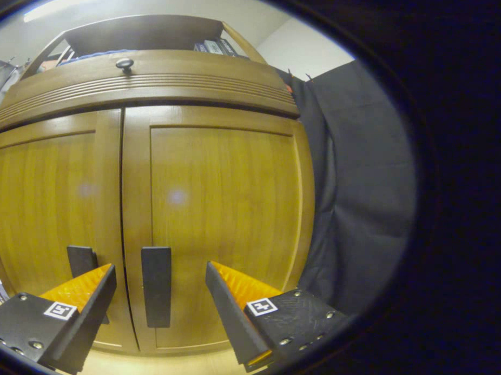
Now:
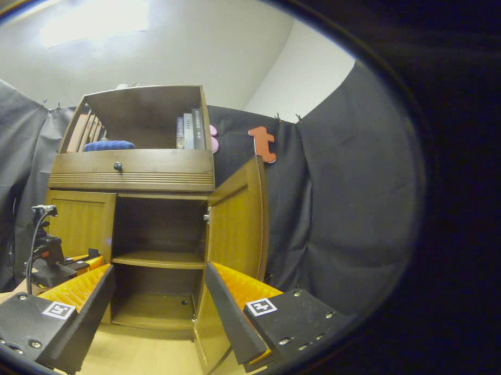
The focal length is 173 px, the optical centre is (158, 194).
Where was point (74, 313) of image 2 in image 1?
on the gripper
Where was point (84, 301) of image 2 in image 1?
on the gripper
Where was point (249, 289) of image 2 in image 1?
on the gripper
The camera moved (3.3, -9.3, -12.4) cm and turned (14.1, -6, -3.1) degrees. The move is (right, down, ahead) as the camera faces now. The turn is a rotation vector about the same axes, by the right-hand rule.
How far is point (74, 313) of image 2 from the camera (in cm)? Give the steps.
Match in image 1: it moves with the camera, so can't triangulate
Depth by eye ≈ 6.5 cm
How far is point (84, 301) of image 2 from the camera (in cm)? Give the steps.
Match in image 1: it moves with the camera, so can't triangulate
Depth by eye ≈ 8.5 cm
